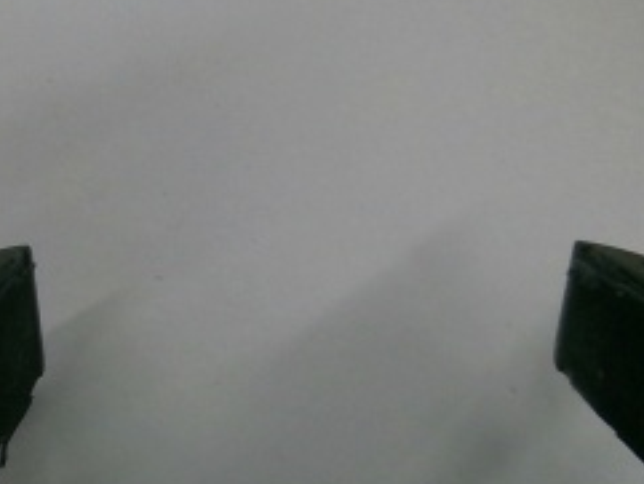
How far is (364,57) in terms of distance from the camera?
153 millimetres

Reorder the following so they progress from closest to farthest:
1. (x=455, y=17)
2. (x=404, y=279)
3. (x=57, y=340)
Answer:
(x=57, y=340)
(x=404, y=279)
(x=455, y=17)

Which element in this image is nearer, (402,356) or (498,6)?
(402,356)

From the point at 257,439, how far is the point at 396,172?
0.223 feet

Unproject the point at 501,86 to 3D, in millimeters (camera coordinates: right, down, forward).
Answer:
(45, -40, 156)

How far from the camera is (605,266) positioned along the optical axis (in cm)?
8.6

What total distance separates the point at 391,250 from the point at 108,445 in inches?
2.73

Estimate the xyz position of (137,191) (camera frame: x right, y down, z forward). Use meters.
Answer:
(-0.040, -0.011, 0.123)

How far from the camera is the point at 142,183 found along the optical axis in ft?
0.406

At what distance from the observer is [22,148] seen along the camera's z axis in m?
0.122

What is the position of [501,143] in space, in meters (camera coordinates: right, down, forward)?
(0.043, -0.024, 0.147)

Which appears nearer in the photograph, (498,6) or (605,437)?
(605,437)

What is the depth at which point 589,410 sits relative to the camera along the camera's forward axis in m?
0.120

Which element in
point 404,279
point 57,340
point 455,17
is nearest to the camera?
point 57,340

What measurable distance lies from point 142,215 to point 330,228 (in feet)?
0.133

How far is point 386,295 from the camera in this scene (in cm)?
12.3

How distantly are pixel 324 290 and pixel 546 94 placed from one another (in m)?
0.083

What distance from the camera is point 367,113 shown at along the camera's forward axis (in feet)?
0.474

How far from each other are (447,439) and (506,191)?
6.0 cm

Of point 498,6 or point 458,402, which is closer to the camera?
point 458,402

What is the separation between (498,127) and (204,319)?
87mm

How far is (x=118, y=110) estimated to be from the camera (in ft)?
0.431

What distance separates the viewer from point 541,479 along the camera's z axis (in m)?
0.112
